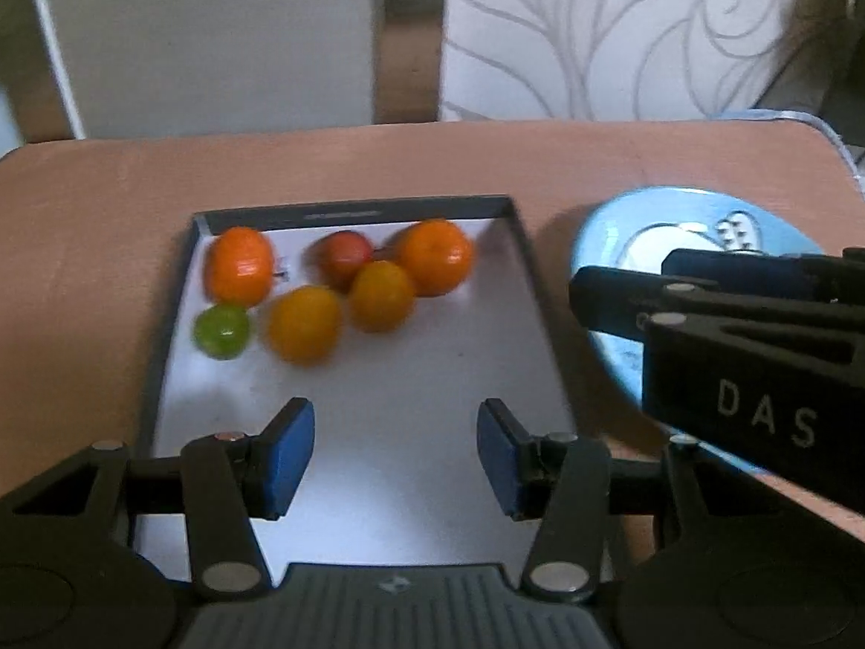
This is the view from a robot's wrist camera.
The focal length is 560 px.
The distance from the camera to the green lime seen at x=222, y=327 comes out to 25.6 cm.
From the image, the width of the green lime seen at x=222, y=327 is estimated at 2.8 cm.
